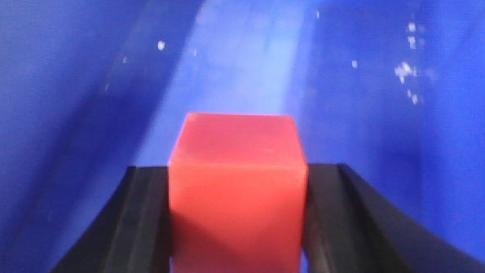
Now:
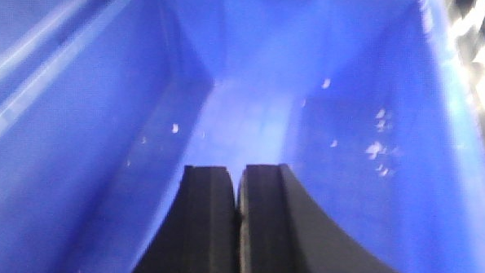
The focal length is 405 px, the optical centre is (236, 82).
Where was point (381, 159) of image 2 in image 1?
[411, 82]
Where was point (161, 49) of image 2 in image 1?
out of view
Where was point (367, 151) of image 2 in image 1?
[394, 73]
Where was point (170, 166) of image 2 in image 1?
[157, 92]
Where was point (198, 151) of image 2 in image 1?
[190, 73]
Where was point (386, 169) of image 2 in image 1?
[416, 95]
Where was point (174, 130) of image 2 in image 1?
[160, 48]
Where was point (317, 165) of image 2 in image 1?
[333, 91]
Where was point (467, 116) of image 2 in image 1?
out of view
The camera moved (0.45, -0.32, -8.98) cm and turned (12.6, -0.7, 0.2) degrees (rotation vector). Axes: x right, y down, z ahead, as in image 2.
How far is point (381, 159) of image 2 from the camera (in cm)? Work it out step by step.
Same point in image 1: (411, 82)
Lens distortion: small
Corrected for the turn = (411, 82) rotated by (-12.6, 0.7, -0.2) degrees = (421, 172)
Shift in x = 421 − 381 = 40 px
Pixels from centre = 421 − 236 = 185 px
Depth = (focal length × move right − pixels from centre × move ahead) / shift = (405 × 0.45 − 185 × (-8.98)) / 40 = (182.25 − (-1661.3)) / 40 = 1843.55 / 40 = 46.1 cm
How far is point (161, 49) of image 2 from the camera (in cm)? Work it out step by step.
Same point in image 1: out of view, so can't triangulate
Estimated depth ≈ 54.7 cm
